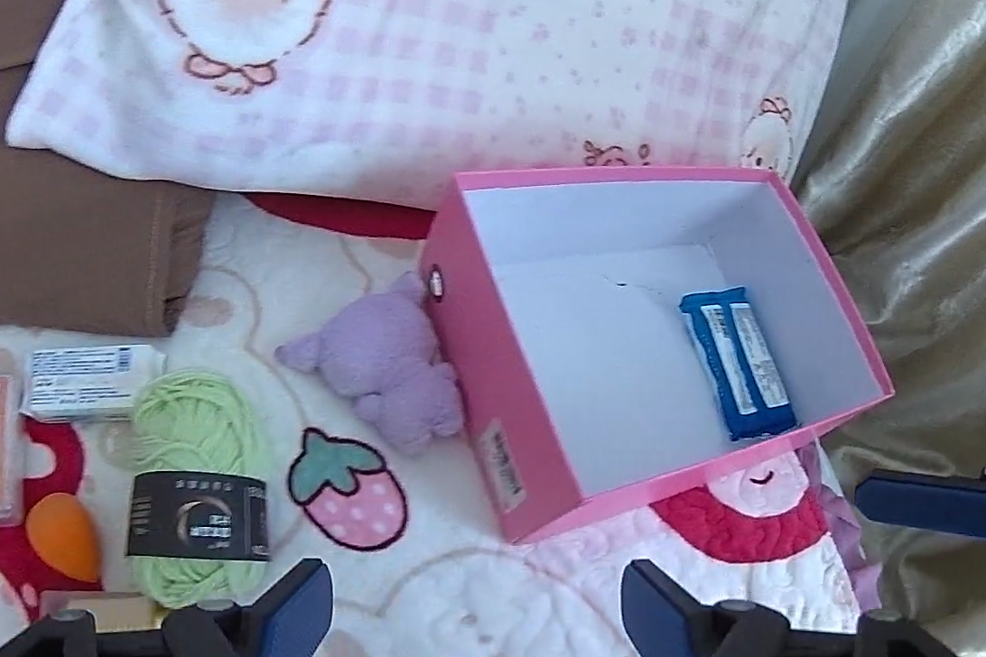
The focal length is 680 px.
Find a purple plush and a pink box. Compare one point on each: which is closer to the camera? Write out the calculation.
Purple plush: at (382, 373), depth ≈ 39.3 cm
Pink box: at (526, 436), depth ≈ 34.7 cm
Depths: 34.7 < 39.3
Closer: pink box
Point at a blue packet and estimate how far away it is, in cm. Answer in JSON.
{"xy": [734, 364], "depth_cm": 48.8}
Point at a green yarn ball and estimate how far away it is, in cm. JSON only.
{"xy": [197, 472], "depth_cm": 30.7}
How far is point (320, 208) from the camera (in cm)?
45.5
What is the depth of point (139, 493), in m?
0.31
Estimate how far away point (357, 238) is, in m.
0.46
